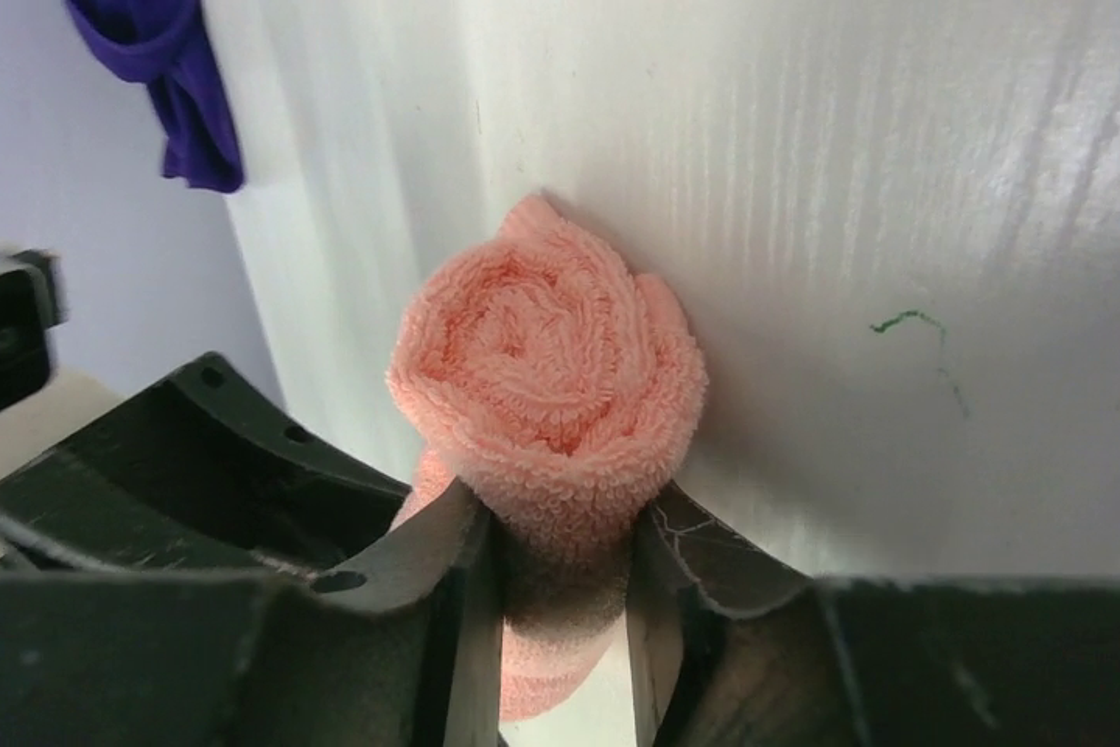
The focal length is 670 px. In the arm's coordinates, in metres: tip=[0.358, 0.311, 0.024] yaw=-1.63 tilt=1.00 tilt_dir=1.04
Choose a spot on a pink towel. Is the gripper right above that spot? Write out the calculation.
Pink towel: at (546, 369)
Spot straight below the gripper: (632, 424)
Offset right in the picture: about 0.006 m, after correcting for the viewing angle (in raw pixels, the point is left of the landing spot)
Offset up in the picture: about 0.025 m
Picture right, in the arm's axes = (cos(yaw), sin(yaw)) = (cos(-1.63), sin(-1.63)) = (-0.059, -0.998)
Picture up, in the arm's axes = (-sin(yaw), cos(yaw)) = (0.998, -0.059)
Move = offset right * picture right + offset up * picture up = 0.006 * (-0.059, -0.998) + 0.025 * (0.998, -0.059) = (0.025, -0.007) m
New position = tip + move = (0.358, 0.311) + (0.025, -0.007) = (0.383, 0.304) m
Length of the move = sqrt(0.025^2 + (-0.007)^2) = 0.026 m
Lined up (within 0.02 m)? 0.026 >= 0.02, so no
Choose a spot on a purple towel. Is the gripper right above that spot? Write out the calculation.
Purple towel: at (143, 35)
Spot straight below the gripper: (632, 424)
Offset right in the picture: about -0.424 m
Offset up in the picture: about 0.074 m
Picture right, in the arm's axes = (cos(yaw), sin(yaw)) = (cos(-1.63), sin(-1.63)) = (-0.059, -0.998)
Picture up, in the arm's axes = (-sin(yaw), cos(yaw)) = (0.998, -0.059)
Move = offset right * picture right + offset up * picture up = -0.424 * (-0.059, -0.998) + 0.074 * (0.998, -0.059) = (0.099, 0.419) m
New position = tip + move = (0.358, 0.311) + (0.099, 0.419) = (0.457, 0.730) m
Length of the move = sqrt(0.099^2 + 0.419^2) = 0.431 m
Lined up (within 0.02 m)? 0.431 >= 0.02, so no
